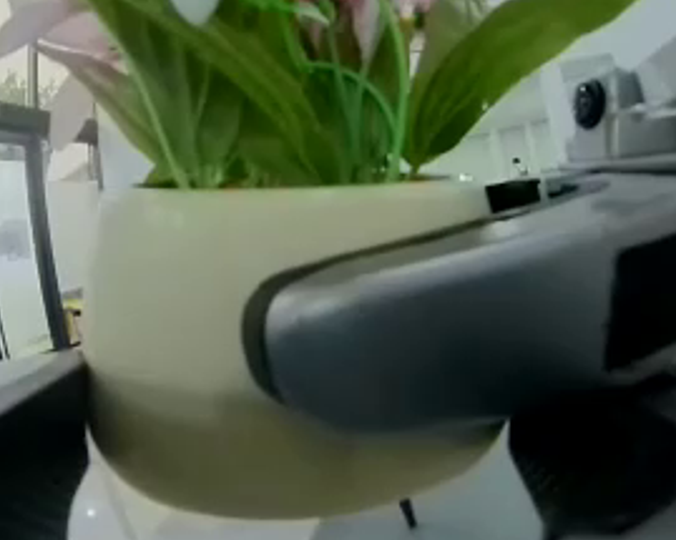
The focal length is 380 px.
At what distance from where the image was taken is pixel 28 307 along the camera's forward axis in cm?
297.0

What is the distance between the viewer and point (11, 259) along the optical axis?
2793 mm

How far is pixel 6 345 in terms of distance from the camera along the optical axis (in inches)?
107.01

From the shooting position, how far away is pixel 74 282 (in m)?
3.484
